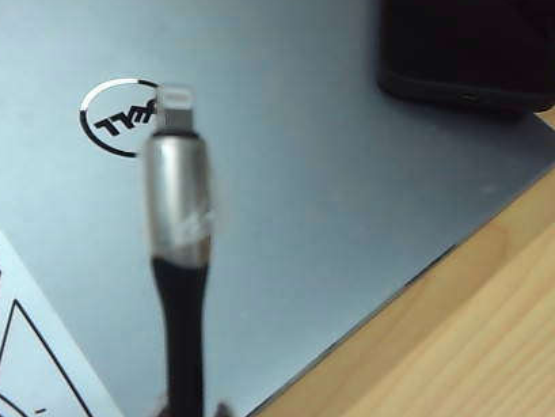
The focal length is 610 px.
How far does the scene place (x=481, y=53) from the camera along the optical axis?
27.8cm

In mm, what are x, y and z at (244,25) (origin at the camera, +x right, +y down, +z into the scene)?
(-15, -85, 280)

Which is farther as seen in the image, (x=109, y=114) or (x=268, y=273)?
(x=109, y=114)

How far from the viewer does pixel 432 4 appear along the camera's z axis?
0.29 m

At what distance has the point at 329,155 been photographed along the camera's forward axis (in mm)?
248

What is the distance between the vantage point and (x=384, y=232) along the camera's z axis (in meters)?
0.23

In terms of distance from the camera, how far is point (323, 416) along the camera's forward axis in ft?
0.69

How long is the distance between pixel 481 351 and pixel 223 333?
103 mm

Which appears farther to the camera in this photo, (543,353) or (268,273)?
(543,353)

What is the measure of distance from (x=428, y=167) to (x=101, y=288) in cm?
14.0

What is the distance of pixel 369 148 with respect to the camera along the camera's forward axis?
0.26 m

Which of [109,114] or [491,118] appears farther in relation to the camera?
[491,118]

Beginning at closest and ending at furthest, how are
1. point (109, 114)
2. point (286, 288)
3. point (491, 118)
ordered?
point (286, 288) → point (109, 114) → point (491, 118)

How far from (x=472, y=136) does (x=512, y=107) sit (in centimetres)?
2.2

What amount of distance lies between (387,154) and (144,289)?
0.12 m

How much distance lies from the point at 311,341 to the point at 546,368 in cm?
9.8

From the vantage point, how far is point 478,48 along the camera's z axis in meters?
0.28

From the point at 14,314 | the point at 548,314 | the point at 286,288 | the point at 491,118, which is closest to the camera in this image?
the point at 14,314

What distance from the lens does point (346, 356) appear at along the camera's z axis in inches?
8.77

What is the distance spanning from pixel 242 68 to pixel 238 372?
133 millimetres

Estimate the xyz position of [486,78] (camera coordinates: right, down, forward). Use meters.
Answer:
(0.090, -0.057, 0.269)

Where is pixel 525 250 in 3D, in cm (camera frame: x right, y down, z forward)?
(10.6, 1.8, 26.9)

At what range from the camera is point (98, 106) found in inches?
9.20
